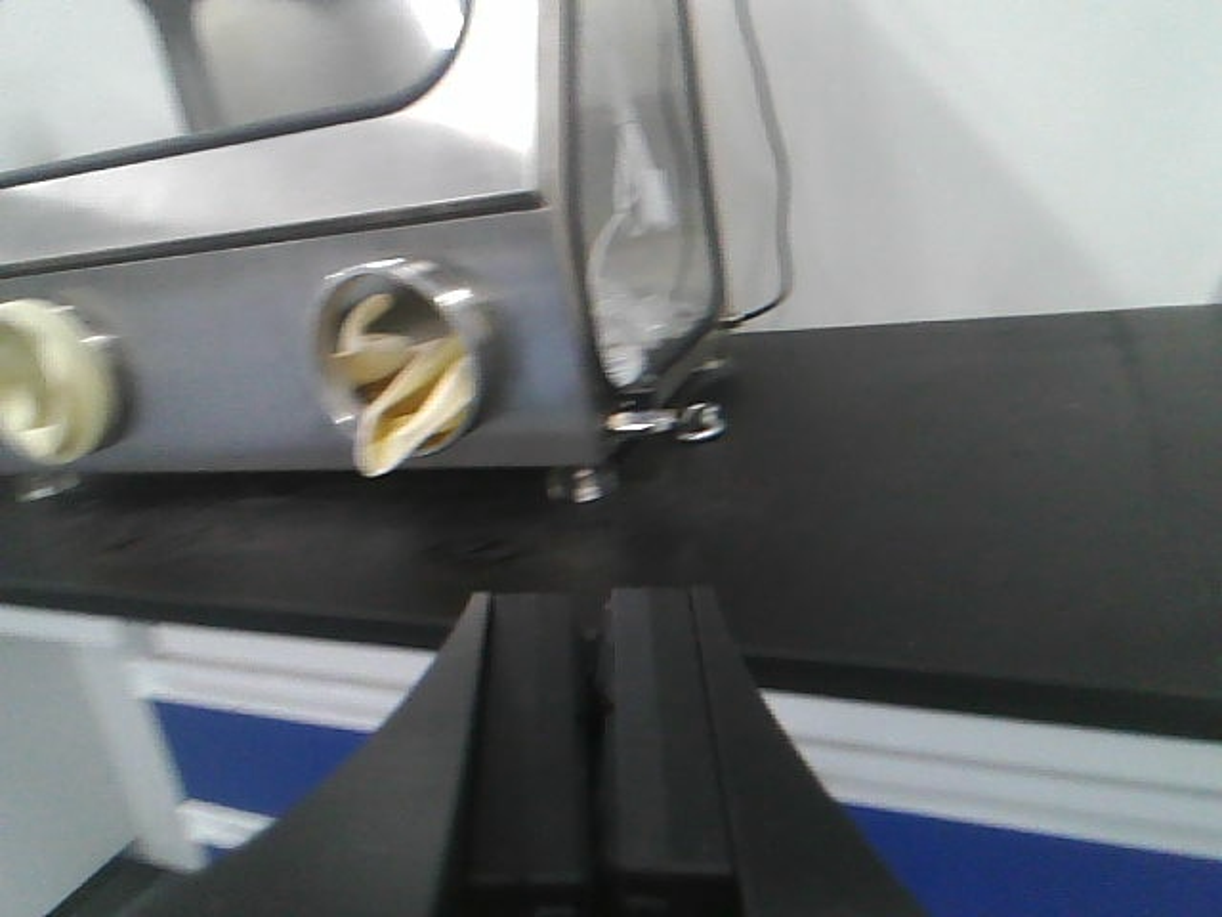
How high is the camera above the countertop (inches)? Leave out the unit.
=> 10.2
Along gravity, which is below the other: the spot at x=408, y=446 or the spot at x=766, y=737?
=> spot at x=408, y=446
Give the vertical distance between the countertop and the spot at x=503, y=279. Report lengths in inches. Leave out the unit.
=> 7.0
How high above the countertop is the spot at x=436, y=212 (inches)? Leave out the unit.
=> 9.0
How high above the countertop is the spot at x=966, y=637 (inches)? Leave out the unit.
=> 0.0
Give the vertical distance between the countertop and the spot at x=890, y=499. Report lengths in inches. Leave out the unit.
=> 0.0
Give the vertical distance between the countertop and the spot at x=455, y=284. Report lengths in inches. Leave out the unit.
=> 7.0
